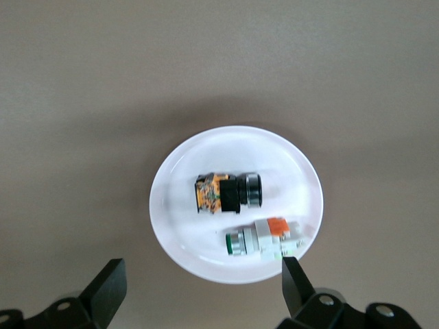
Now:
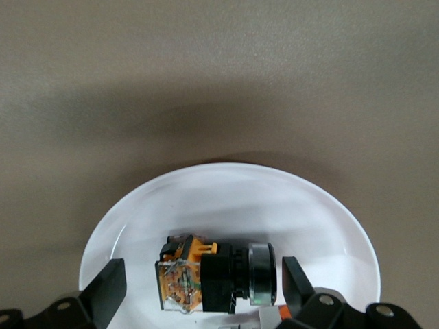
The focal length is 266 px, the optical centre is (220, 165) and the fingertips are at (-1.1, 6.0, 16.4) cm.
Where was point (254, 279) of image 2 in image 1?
[249, 191]
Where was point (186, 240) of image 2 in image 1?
[210, 175]
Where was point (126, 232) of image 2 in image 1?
[174, 173]
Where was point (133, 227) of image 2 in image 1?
[178, 170]
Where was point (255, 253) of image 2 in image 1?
[250, 179]
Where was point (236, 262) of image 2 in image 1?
[239, 183]
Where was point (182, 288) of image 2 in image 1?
[209, 198]
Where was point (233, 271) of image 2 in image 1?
[237, 188]
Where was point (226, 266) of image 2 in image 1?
[233, 185]
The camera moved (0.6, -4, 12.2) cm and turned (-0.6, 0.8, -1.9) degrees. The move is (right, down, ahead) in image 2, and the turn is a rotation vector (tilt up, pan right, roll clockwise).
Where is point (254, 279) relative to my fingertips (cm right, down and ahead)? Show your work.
Same point in image 1: (249, 191)
Lens distortion: small
With the camera's turn undone = (249, 191) rotated by (0.6, -0.8, 1.9) degrees = (244, 189)
Disparity in y = 189 - 279 = -90 px
Pixels from centre = 189 - 165 = 24 px
Depth = (focal length * move down - pixels from centre * move ahead) / disparity = (266 * (-4) - 24 * 12.2) / (-90) = (-1064 - 292.8) / (-90) = -1356.8 / (-90) = 15.1 cm
Right of the camera = (x - centre x) * depth / focal length = (254 - 220) * 15.1 / 266 = 1.9 cm
Down from the camera = (y - centre y) * depth / focal length = (279 - 165) * 15.1 / 266 = 6.5 cm
From the fingertips = (right, down, depth) - fingertips = (1.9, 6.5, 15.1) - (-1.1, 6.0, 16.4) = (3.0, 0.5, -1.3) cm
Is that point where the fingertips would close? maybe
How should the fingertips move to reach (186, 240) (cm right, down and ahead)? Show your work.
Same point in image 1: (210, 175)
Lens distortion: small
With the camera's turn undone = (210, 175) rotated by (0.6, -0.8, 1.9) degrees = (206, 172)
Disparity in y = 172 - 240 = -68 px
Pixels from centre = 172 - 165 = 7 px
Depth = (focal length * move down - pixels from centre * move ahead) / disparity = (266 * (-4) - 7 * 12.2) / (-68) = (-1064 - 85.4) / (-68) = -1149.4 / (-68) = 16.9 cm
Right of the camera = (x - centre x) * depth / focal length = (186 - 220) * 16.9 / 266 = -2.2 cm
Down from the camera = (y - centre y) * depth / focal length = (240 - 165) * 16.9 / 266 = 4.8 cm
From the fingertips = (right, down, depth) - fingertips = (-2.2, 4.8, 16.9) - (-1.1, 6.0, 16.4) = (-1.1, -1.2, 0.5) cm
Is that point where the fingertips would close? maybe
